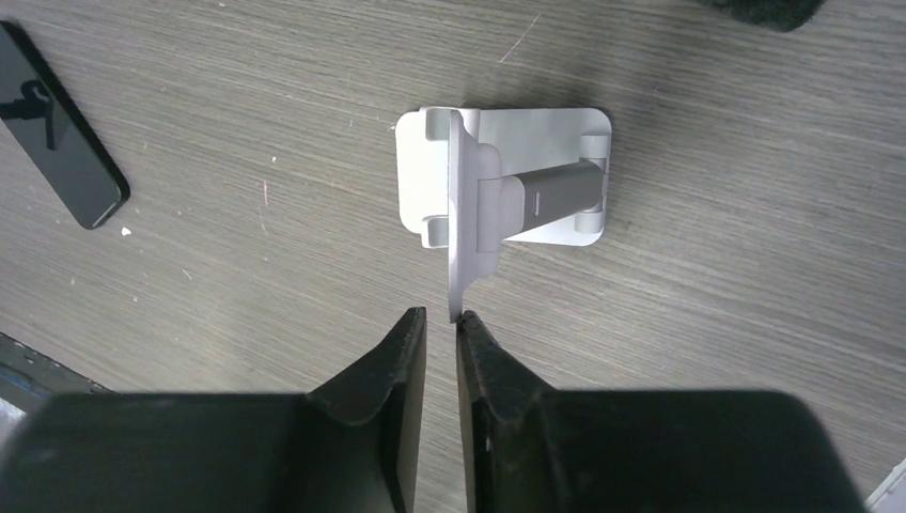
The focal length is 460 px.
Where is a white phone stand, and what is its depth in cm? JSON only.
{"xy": [536, 182], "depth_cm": 15.8}
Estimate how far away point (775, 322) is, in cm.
22.2
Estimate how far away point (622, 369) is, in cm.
25.9
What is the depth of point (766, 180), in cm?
20.3
